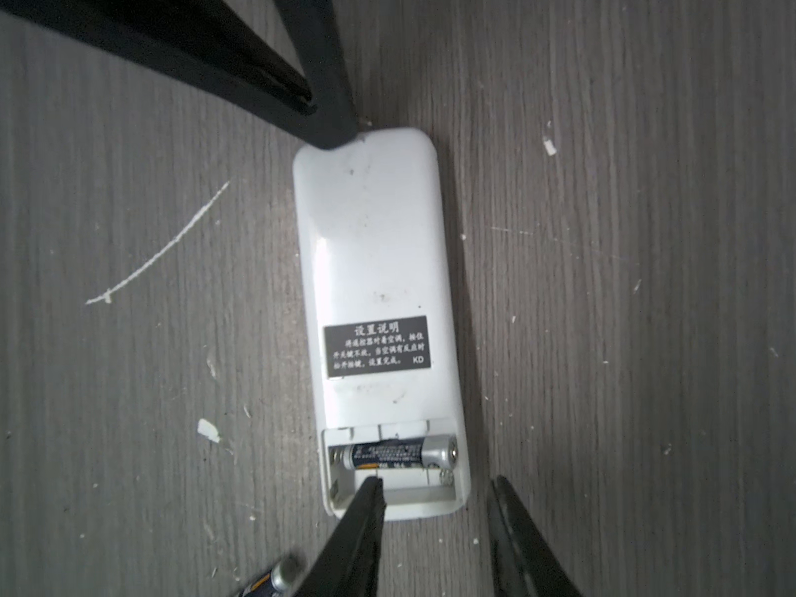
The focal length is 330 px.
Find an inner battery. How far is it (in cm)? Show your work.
Position in the image: (421, 452)
Opposite edges: (331, 453), (457, 451)
Apparent span = √((457 - 331)² + (453 - 451)²) = 126 px
Physical span ≈ 4.7 cm
Depth = focal length × physical span / apparent span = 330 × 4.7 / 126 = 12.3 cm
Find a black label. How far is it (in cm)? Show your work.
Position in the image: (374, 347)
Opposite edges: (326, 352), (428, 341)
Apparent span = √((428 - 326)² + (352 - 341)²) = 103 px
Physical span ≈ 3.6 cm
Depth = focal length × physical span / apparent span = 330 × 3.6 / 103 = 11.5 cm
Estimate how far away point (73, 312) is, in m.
0.143
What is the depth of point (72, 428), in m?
0.143
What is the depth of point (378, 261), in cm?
11.8
